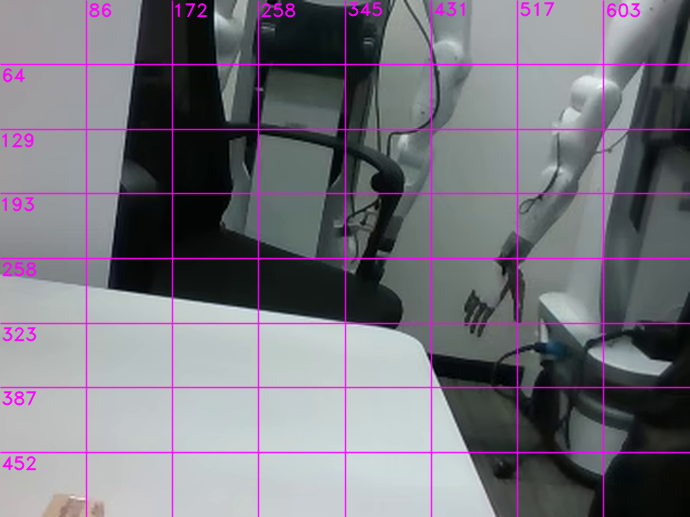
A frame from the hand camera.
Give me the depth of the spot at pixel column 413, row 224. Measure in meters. Approx. 2.93 metres.
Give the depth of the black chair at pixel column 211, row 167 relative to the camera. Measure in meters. Approx. 2.05 metres.
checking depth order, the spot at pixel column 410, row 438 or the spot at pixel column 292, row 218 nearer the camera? The spot at pixel column 410, row 438.
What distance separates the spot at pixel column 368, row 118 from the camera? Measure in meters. Approx. 2.58 metres.
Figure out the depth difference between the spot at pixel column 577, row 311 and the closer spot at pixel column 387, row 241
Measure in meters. Approx. 0.59 metres.
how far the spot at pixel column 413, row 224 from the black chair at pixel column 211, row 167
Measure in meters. Approx. 0.97 metres.
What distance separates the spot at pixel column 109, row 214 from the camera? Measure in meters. Approx. 0.86 metres.
